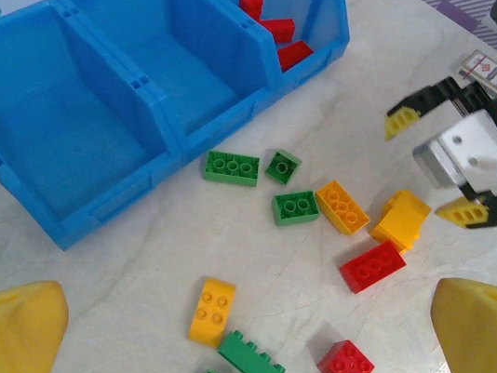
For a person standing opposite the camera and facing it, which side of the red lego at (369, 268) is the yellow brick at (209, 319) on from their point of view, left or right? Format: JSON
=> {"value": "right"}
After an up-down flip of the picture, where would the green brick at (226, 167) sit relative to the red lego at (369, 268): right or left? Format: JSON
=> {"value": "left"}
